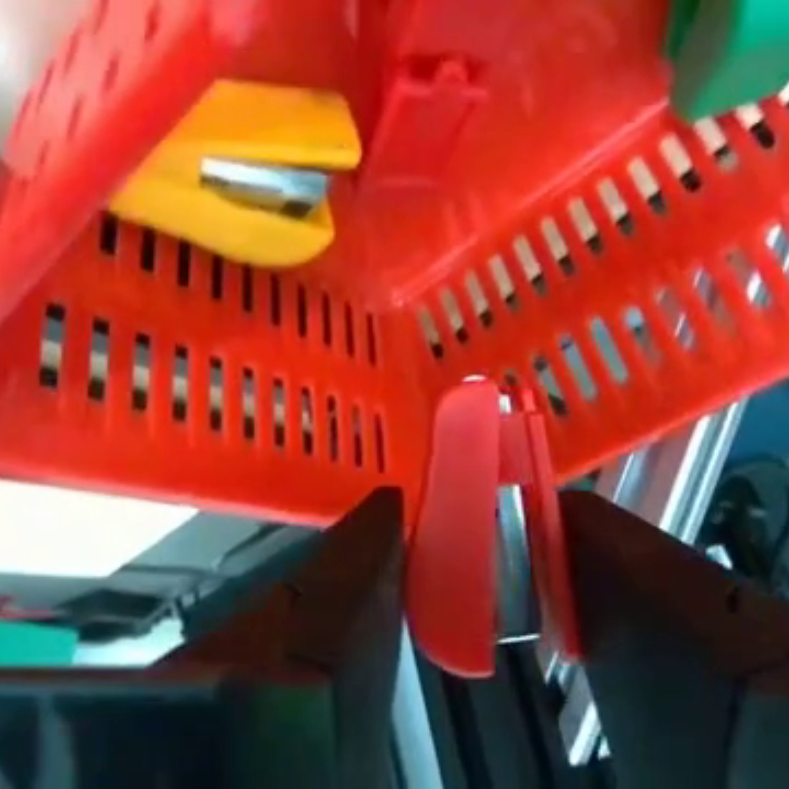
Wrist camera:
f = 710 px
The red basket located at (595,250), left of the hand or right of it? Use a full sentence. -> To center on the red basket located at (595,250), the arm must translate right.
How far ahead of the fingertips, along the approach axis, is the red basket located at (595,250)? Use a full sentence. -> Along where the gripper points, the separation between its tips and the red basket located at (595,250) is 56 millimeters.
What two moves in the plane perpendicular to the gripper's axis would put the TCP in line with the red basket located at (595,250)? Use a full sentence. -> Aligning the claw with the red basket located at (595,250) in the gripper's own frame takes 28 millimeters right and 34 millimeters up.
